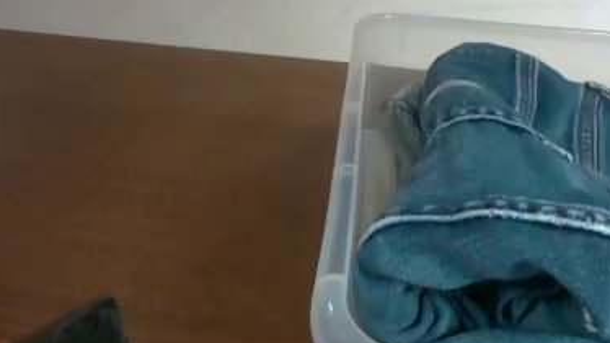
**Question:** what depth is the surface at 419,340 at
Answer in centimetres.
**Answer:** 18.4 centimeters

**Question:** What's the range from the camera to the jeans at 517,216 in centimetres?
**Answer:** 16.3 centimeters

**Question:** what is distance of the surface at 297,30 to the camera
Answer in centimetres.
**Answer:** 62.2 centimeters

**Question:** For this photo, is the surface at 570,139 or the surface at 550,175 closer to the camera?
**Answer:** The surface at 550,175

**Question:** Which is closer: the surface at 472,307, the surface at 145,288?
**Answer:** The surface at 472,307

**Question:** Find the distance between the surface at 92,71 and the camera. Answer in centimetres.
**Answer:** 60.1 centimeters

**Question:** Distance between the jeans at 517,216 and the surface at 472,307 please
Answer in centimetres.
**Answer:** 4.2 centimeters

